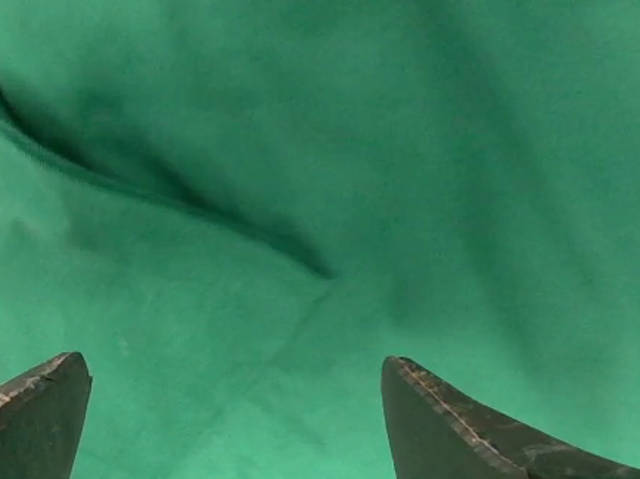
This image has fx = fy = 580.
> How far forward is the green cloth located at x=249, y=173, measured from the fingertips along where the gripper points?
It's 0.050 m.
